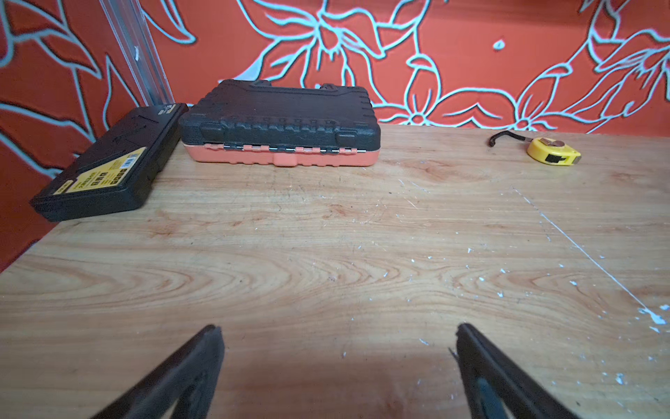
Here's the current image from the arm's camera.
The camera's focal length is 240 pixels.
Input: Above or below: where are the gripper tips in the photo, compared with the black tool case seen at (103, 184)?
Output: The gripper tips appear below the black tool case seen at (103, 184) in the photo.
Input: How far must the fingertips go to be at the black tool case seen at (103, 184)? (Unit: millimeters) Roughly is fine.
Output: The separation between the fingertips and the black tool case seen at (103, 184) measures 299 mm.
